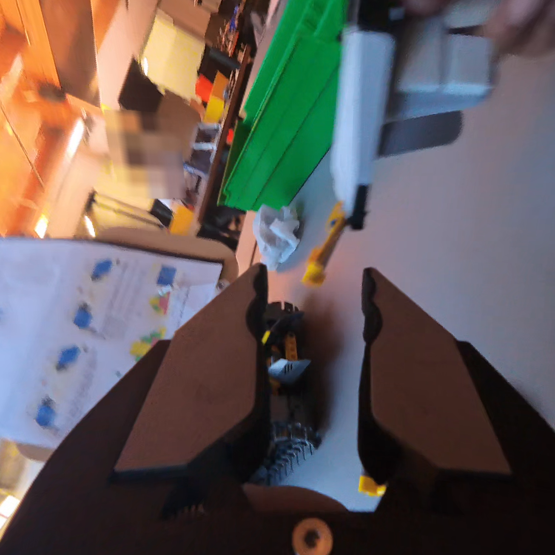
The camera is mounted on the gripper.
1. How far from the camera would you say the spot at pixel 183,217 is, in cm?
about 217.6 cm
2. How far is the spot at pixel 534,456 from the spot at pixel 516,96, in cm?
about 22.6 cm
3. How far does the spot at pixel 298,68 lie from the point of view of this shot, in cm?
about 39.0 cm
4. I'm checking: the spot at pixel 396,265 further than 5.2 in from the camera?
yes
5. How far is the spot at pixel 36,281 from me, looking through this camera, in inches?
about 22.4 in
